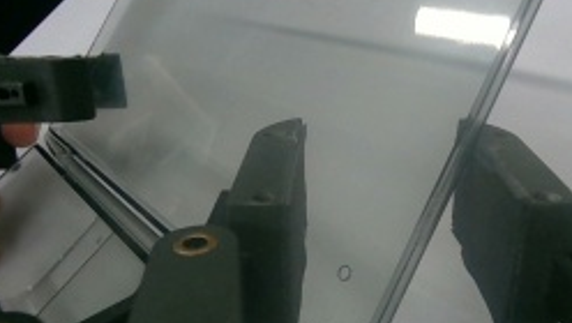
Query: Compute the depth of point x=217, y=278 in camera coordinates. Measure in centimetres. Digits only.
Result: 6.4
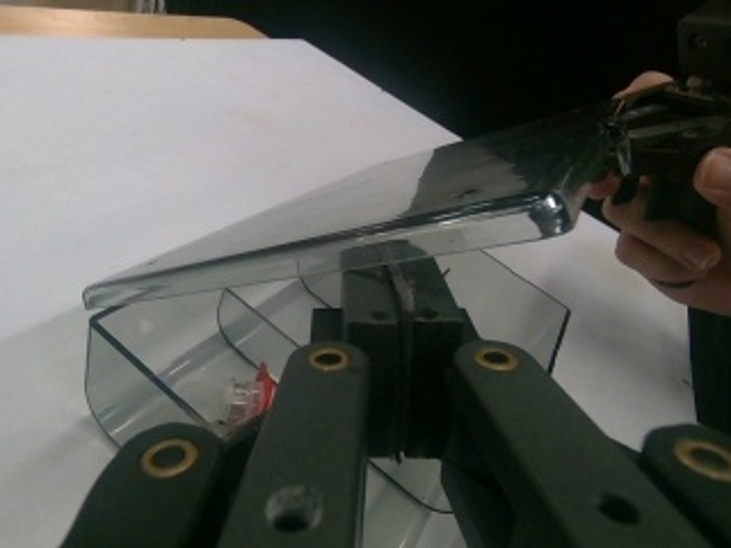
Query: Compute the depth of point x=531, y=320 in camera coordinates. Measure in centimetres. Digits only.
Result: 26.3
